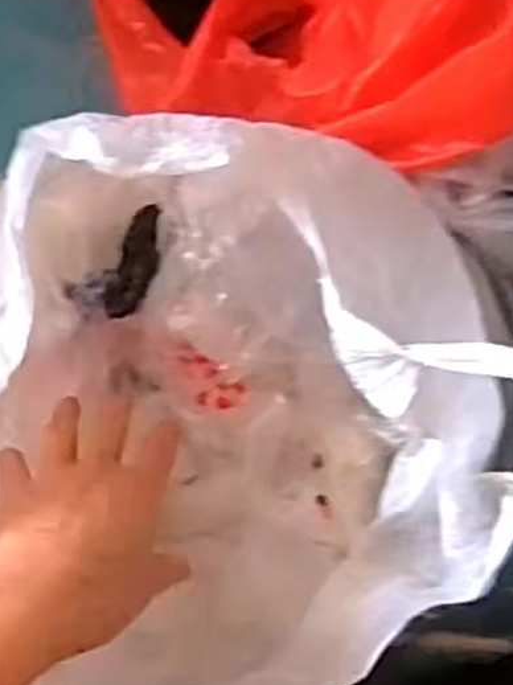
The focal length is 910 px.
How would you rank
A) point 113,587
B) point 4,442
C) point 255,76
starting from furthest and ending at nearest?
point 255,76
point 4,442
point 113,587

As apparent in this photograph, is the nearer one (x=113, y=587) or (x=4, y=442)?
(x=113, y=587)

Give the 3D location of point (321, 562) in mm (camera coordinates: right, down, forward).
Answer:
(37, 126, 511)

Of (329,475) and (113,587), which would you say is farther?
(329,475)

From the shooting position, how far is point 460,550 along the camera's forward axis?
482 mm

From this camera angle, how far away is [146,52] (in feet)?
2.023

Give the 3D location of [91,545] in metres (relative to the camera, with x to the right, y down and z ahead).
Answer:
(-0.075, 0.092, 0.402)

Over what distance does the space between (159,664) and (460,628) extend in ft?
0.652

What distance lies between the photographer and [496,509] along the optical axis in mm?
478

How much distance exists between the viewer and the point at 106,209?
52.6 cm

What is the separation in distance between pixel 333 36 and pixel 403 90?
65mm

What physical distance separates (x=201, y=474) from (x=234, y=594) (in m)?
0.085

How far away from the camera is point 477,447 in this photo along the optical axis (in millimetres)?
478

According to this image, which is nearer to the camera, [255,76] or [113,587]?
[113,587]

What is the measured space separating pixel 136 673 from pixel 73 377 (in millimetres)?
177

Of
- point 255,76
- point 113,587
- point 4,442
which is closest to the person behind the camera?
point 113,587

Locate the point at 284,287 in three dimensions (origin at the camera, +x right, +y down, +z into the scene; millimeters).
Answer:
(14, -26, 475)

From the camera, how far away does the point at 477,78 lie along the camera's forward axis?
1.740 feet

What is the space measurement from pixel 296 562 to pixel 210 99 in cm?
29.2

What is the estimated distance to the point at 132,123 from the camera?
0.412 meters

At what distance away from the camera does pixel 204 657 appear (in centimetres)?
48.8

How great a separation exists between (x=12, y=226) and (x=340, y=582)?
256 millimetres

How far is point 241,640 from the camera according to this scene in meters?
0.501
